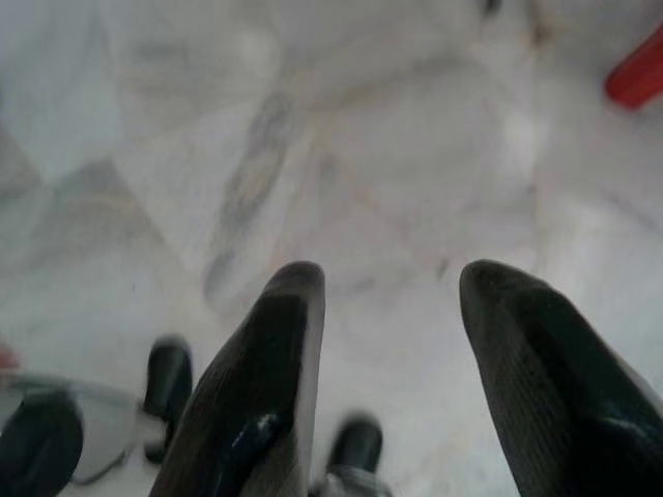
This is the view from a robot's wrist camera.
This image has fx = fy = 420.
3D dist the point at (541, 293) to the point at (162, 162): 79.0 cm
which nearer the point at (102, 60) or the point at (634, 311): the point at (634, 311)
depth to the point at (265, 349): 6.2 cm
